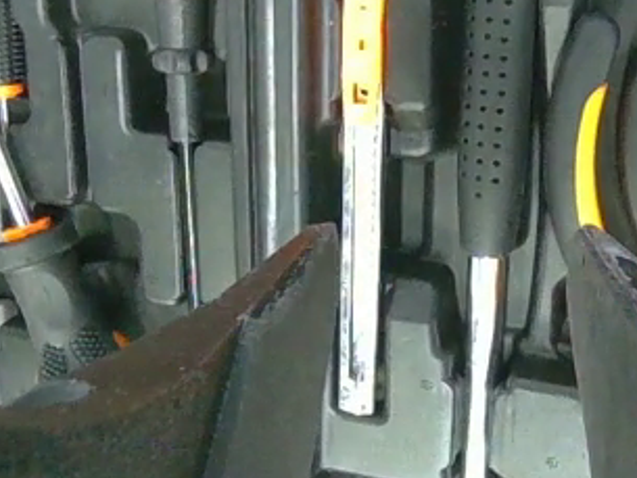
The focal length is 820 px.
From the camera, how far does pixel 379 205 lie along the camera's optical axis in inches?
8.39

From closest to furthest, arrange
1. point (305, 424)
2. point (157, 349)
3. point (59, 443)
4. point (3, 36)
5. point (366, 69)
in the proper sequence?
point (59, 443) → point (157, 349) → point (305, 424) → point (366, 69) → point (3, 36)

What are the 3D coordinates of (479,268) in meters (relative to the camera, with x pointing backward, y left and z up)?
(-0.207, -0.041, -0.008)

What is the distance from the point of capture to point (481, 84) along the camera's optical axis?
0.619ft

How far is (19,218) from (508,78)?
153mm

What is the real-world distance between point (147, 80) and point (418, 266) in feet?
0.301

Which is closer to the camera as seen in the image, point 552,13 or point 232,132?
point 552,13

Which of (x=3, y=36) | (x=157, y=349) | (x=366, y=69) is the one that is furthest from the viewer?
(x=3, y=36)

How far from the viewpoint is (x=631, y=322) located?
0.092 m

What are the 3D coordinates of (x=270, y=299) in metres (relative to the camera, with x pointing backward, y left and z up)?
(-0.107, 0.006, -0.007)

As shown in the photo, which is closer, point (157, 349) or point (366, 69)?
point (157, 349)

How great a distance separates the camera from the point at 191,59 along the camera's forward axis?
0.223 meters

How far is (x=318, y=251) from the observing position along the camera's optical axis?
130mm

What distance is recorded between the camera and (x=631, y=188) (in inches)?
7.34

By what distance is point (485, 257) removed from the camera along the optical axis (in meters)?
0.203

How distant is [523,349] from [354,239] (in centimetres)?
5.4

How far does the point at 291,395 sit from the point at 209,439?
33 millimetres

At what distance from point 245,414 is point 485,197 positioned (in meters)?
0.120

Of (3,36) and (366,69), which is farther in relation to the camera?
(3,36)

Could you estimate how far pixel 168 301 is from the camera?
0.254 meters

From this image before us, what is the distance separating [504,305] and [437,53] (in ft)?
0.222

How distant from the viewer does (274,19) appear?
0.209 m

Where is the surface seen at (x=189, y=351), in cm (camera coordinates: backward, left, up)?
(-9.3, 1.3, -1.2)
